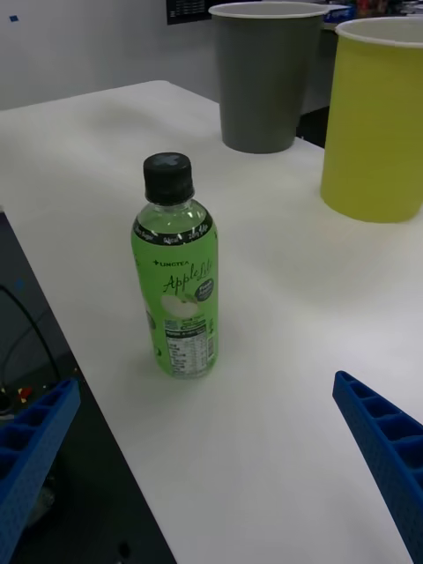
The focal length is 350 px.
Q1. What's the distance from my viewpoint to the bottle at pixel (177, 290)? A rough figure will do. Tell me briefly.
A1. Depth: 247 mm.

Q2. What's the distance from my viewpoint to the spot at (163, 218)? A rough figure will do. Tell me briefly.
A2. Depth: 225 mm.

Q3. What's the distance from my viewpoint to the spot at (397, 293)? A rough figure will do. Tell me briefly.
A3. Depth: 407 mm.

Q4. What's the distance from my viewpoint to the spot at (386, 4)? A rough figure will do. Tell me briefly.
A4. Depth: 2004 mm.

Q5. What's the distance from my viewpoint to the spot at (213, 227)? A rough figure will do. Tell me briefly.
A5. Depth: 243 mm.

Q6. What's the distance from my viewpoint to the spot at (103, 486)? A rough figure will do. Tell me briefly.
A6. Depth: 771 mm.

